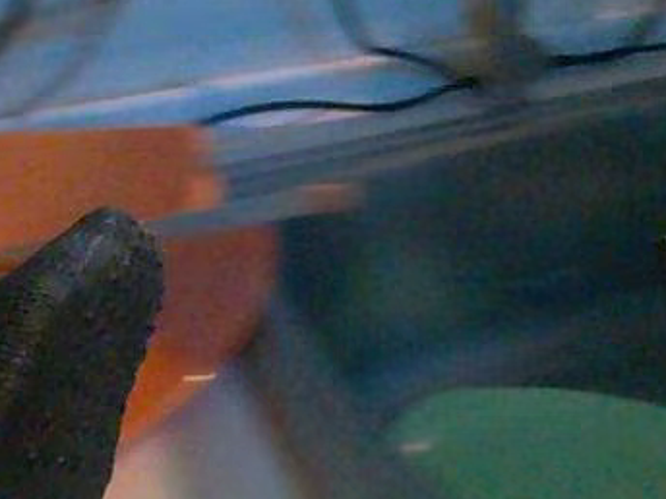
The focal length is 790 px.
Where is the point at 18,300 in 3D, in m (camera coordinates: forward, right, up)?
(0.077, -0.031, -0.005)

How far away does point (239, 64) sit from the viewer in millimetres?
513

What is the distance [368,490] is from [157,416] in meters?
0.080

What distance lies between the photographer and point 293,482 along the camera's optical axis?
0.239 meters

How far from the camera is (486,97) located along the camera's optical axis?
54.9 centimetres

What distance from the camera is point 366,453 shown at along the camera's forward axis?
248 millimetres

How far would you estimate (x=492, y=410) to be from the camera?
50.7cm

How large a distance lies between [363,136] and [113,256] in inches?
16.82

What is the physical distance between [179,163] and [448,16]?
0.943ft

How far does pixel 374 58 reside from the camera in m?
0.537

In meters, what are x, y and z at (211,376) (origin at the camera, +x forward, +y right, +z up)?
(0.287, -0.044, -0.046)

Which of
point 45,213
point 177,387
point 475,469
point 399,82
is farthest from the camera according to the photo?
point 399,82

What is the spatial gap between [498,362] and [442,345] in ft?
0.145

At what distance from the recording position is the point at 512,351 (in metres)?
0.547

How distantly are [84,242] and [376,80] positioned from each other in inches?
18.55

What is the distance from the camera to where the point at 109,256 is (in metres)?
0.091

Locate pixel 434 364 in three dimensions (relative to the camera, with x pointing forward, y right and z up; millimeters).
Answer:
(524, 66, -75)

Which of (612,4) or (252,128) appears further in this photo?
(612,4)

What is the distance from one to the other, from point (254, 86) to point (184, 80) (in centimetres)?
4.7

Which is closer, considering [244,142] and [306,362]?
[306,362]

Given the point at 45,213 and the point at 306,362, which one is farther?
the point at 45,213

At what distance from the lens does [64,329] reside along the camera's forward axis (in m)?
0.078

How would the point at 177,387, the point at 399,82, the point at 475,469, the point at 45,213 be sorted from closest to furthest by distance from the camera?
the point at 177,387 → the point at 45,213 → the point at 475,469 → the point at 399,82
